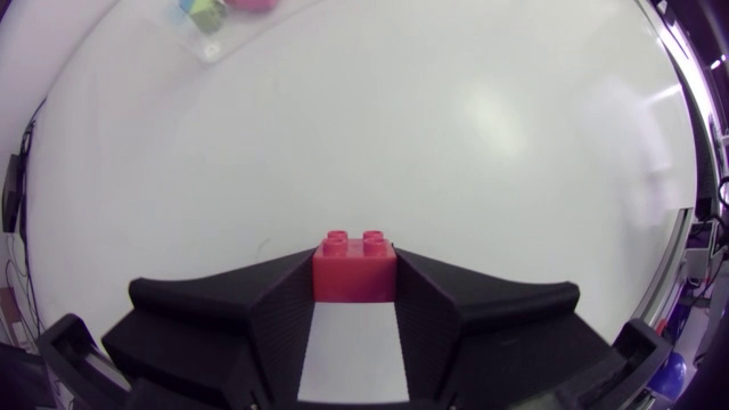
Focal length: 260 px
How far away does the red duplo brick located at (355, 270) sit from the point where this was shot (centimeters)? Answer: Estimated at 9.2 cm.
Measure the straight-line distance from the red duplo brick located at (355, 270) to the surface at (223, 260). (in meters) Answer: About 0.122 m.
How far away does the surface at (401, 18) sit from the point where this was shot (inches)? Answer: That's 7.4 in.
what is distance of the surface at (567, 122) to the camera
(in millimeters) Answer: 168 mm, roughly.
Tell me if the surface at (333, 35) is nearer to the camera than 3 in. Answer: no
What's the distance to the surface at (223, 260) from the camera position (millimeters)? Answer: Somewhere near 166 mm.
